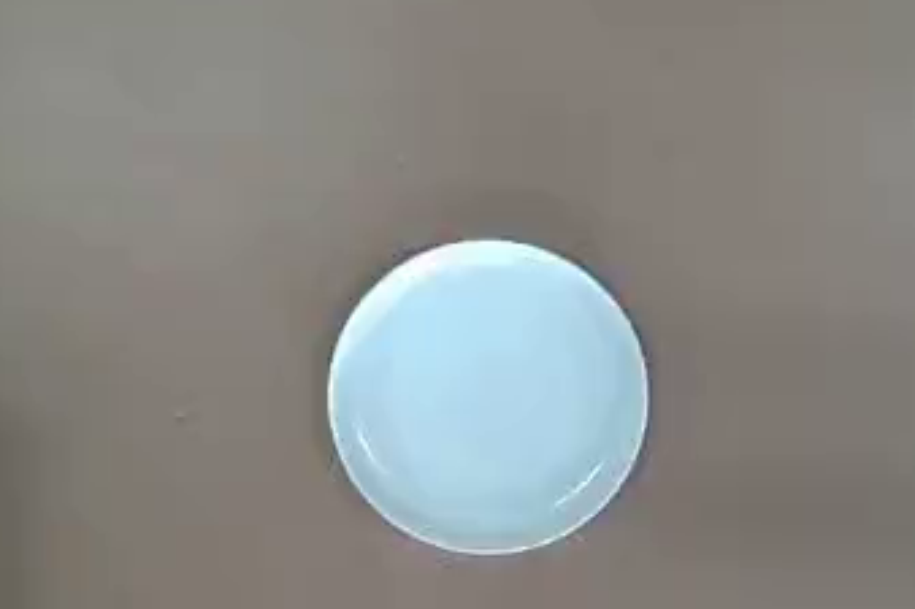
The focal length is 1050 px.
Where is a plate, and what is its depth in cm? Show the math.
Pixel: (485, 396)
Edges: (328, 396), (651, 396)
Apparent span = 651 - 328 = 323 px
Actual span ≈ 18.8 cm
Distance = focal length · actual span / apparent span = 1050 · 18.8 / 323 = 61.1 cm
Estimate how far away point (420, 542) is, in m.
0.649
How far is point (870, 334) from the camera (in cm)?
62.1
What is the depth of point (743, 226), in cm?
60.9
